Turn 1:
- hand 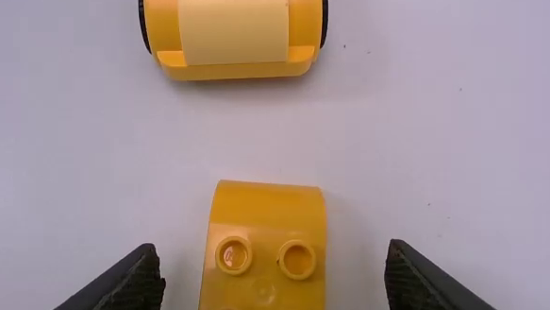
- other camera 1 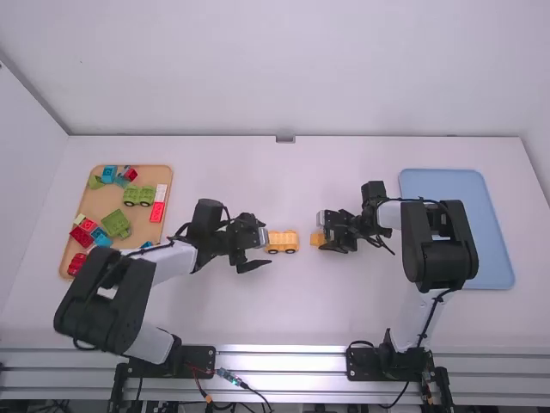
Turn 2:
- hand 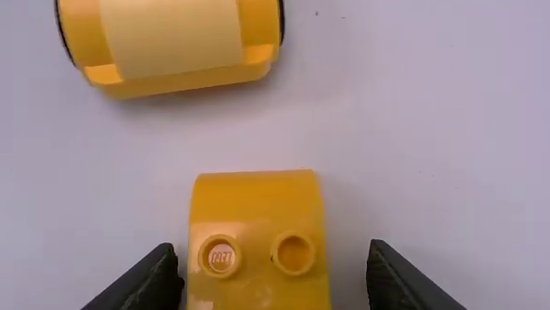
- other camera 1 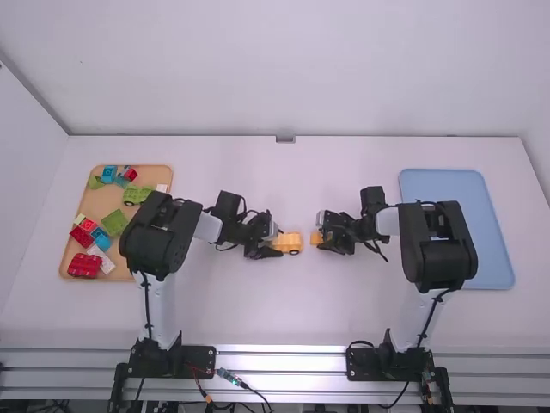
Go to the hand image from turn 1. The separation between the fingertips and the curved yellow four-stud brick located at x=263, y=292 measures 0.7 centimetres.
